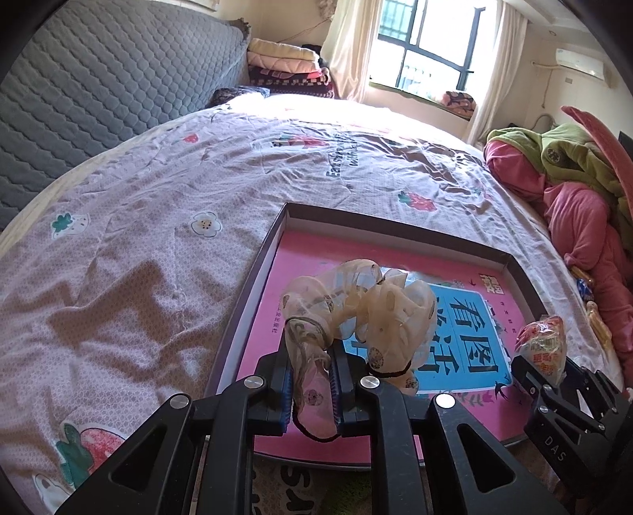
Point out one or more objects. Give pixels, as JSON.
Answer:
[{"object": "shallow dark-rimmed box", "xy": [400, 222]}, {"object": "scrunchie-like hair tie", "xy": [356, 313]}]

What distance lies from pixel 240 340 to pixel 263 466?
0.08 meters

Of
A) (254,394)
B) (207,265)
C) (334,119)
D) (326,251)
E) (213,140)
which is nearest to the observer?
(254,394)

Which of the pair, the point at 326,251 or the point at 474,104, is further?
the point at 474,104

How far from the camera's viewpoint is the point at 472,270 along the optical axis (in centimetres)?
25.0

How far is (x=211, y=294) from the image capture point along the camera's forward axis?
0.602ft

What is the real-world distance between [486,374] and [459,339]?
42 millimetres

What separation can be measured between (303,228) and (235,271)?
0.294 feet

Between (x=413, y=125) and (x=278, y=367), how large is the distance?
1.19 meters

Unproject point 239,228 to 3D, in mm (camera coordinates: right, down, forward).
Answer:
(-76, -45, 243)

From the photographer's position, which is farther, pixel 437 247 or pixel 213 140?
pixel 213 140

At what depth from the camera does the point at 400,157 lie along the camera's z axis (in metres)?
0.51

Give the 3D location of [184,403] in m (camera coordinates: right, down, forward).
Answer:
(-0.041, 0.042, 0.062)

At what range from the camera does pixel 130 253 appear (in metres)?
0.18

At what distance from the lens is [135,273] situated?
0.16 meters

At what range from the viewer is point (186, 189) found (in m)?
0.27

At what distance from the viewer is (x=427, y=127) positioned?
1001 mm

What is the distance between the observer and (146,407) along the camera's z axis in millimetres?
113
